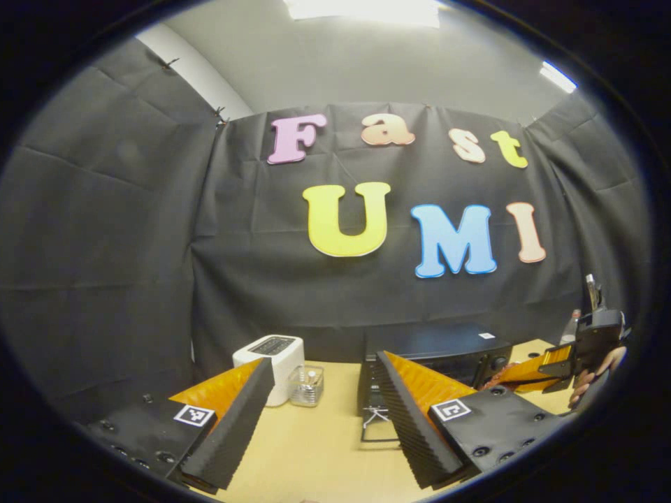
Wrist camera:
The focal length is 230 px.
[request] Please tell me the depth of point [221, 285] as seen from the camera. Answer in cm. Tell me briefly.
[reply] 84.6 cm.
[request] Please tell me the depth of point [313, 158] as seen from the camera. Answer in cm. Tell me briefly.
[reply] 97.6 cm.
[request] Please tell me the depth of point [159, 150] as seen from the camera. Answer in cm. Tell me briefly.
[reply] 64.8 cm.
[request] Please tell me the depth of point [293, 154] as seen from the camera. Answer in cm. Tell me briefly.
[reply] 100.5 cm.
